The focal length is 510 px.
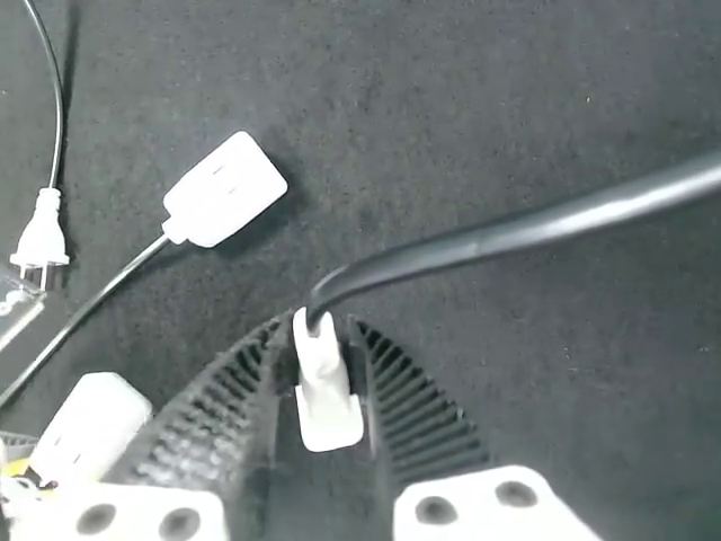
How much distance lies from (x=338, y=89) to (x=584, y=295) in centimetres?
14.2

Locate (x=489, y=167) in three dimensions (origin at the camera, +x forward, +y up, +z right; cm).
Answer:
(22.4, 4.2, 5.9)

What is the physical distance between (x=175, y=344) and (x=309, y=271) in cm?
7.1

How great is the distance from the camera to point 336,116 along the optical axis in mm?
239

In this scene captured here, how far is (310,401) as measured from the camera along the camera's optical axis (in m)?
0.125

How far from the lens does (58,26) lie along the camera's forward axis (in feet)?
0.884

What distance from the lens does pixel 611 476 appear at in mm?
201

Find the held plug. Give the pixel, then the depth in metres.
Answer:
[326,400], 0.125 metres

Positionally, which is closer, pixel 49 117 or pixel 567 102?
pixel 567 102

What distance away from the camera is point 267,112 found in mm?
245

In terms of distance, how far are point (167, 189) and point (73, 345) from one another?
0.283ft

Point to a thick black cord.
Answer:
(506,231)

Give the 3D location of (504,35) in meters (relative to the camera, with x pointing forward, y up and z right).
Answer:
(0.230, 0.102, 0.067)

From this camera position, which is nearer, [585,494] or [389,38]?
[585,494]

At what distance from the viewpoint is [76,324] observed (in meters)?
0.245

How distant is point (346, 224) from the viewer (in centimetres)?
23.2

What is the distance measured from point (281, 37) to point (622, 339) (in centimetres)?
20.4

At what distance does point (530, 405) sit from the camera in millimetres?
210

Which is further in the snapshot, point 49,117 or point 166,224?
point 49,117
